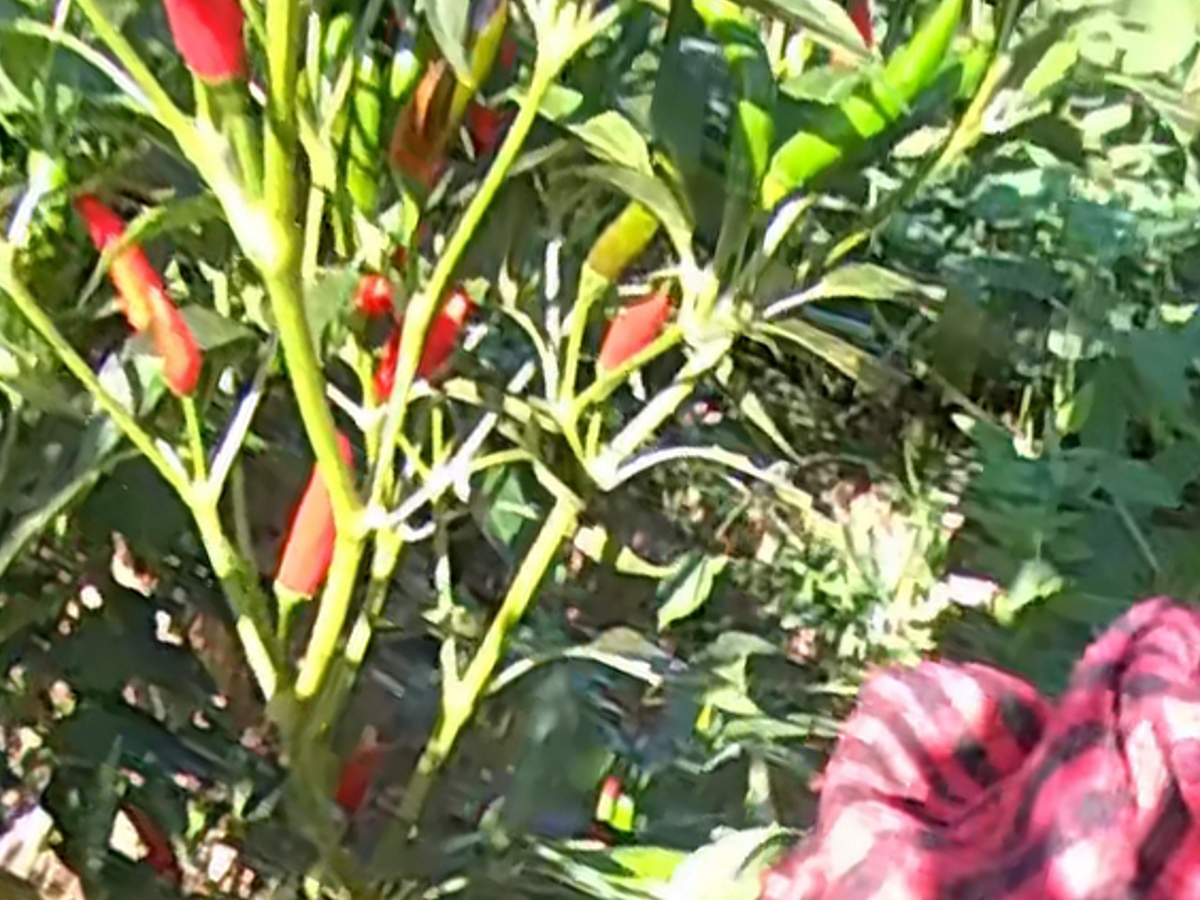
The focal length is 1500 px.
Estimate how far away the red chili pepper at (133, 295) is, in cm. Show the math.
Endpoints: (85, 194), (195, 389)
Real size ~ 4.4 cm
Size in pixels = sqrt((195 - 85)**2 + (389 - 194)**2) = 224 px
Distance from the camera = focal length * real size / size in pixels = 1500 * 4.4 / 224 = 29.5 cm
